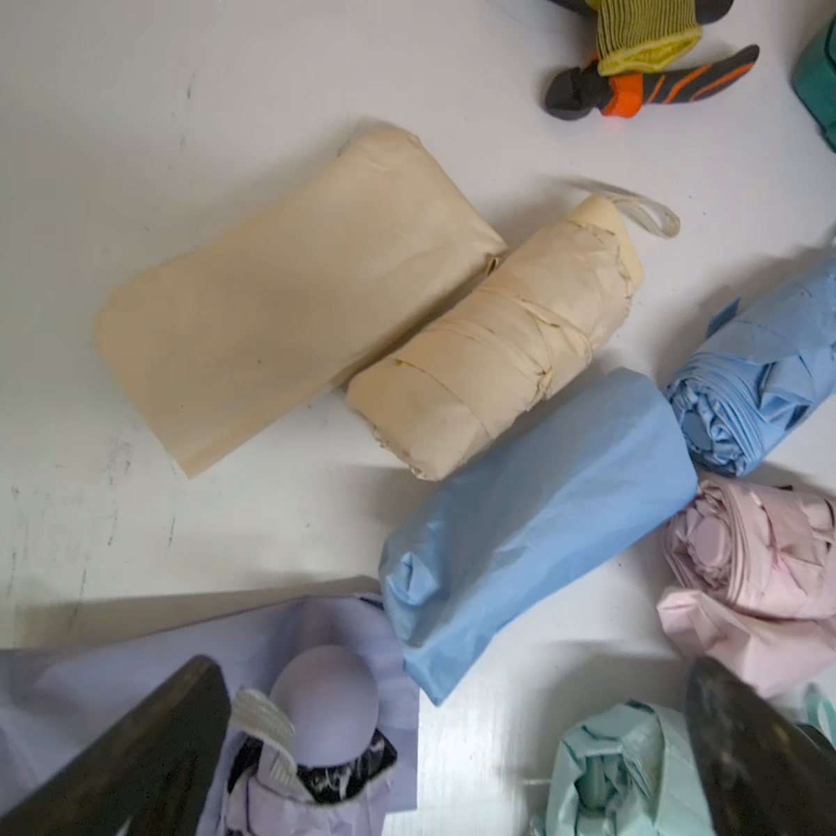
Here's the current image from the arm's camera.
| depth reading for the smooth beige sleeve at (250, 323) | 218 millimeters |
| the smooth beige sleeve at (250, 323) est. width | 89 millimeters |
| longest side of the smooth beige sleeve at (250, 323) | 172 millimeters |
